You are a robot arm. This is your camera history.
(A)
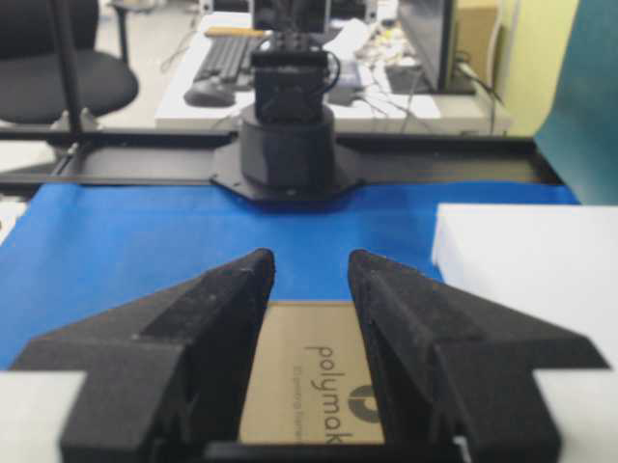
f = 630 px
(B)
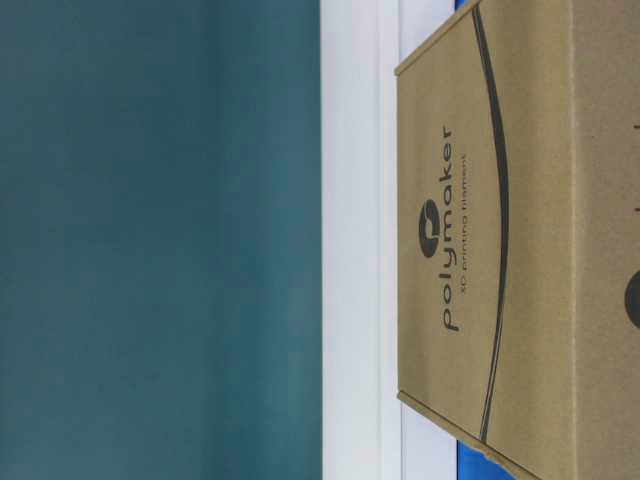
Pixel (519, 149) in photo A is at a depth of seventy-seven centimetres.
